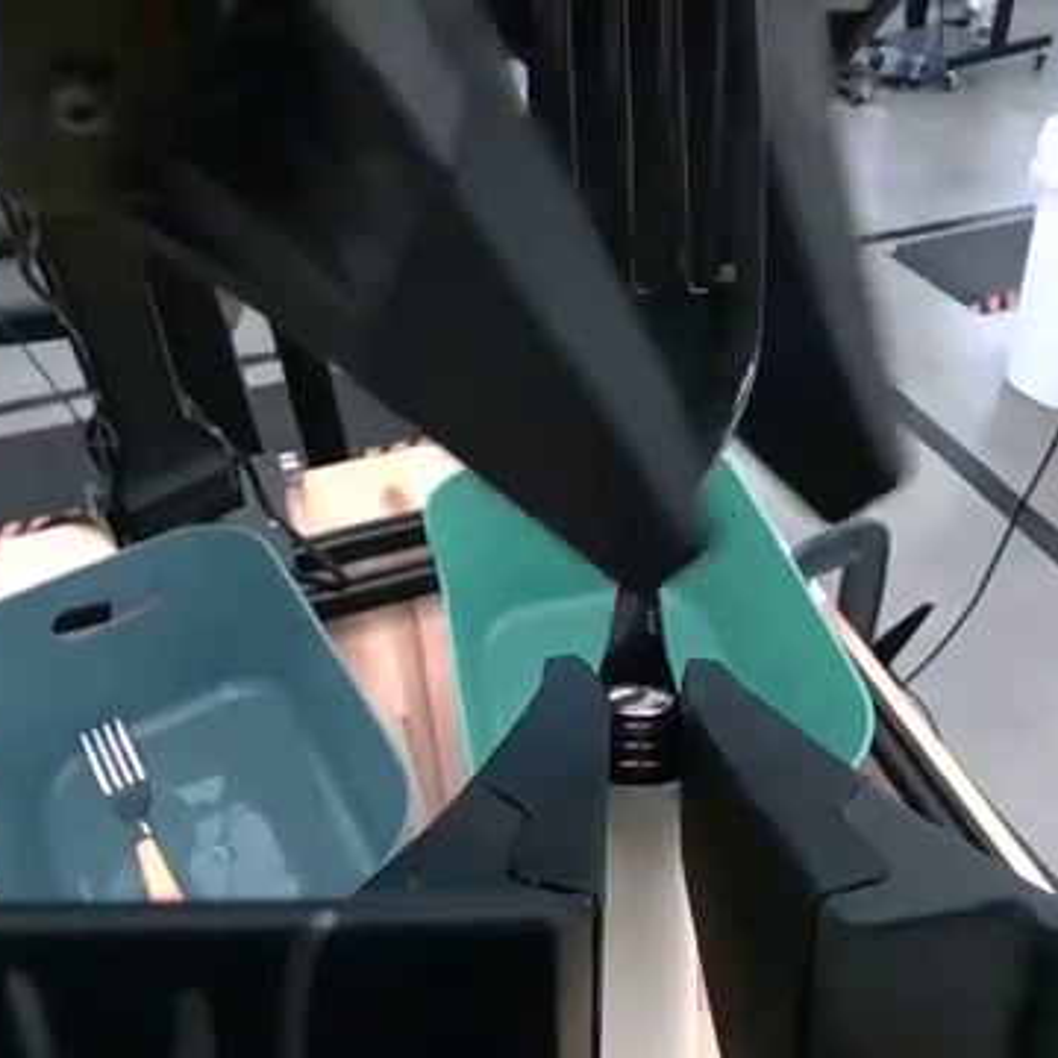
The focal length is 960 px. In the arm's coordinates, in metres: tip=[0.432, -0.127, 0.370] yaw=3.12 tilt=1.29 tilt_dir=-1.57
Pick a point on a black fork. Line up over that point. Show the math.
Black fork: pixel (677, 239)
Going straight down, the gripper lands at: (652, 693)
Gap right in the image ≈ 0.005 m
Gap up in the image ≈ 0.027 m
Image right, in the arm's axes = (cos(yaw), sin(yaw)) = (cos(3.12), sin(3.12)) = (-1.000, 0.022)
Image up, in the arm's axes = (-sin(yaw), cos(yaw)) = (-0.022, -1.000)
Move = gap right × image right + gap up × image up = 0.005 × (-1.000, 0.022) + 0.027 × (-0.022, -1.000) = (-0.006, -0.027) m
New position = tip + move = (0.432, -0.127) + (-0.006, -0.027) = (0.426, -0.154) m
Distance to move = √((-0.006)² + (-0.027)²) = 0.028 m
Lined up before the move (within 0.02 m)? 0.028 ≥ 0.02, so no
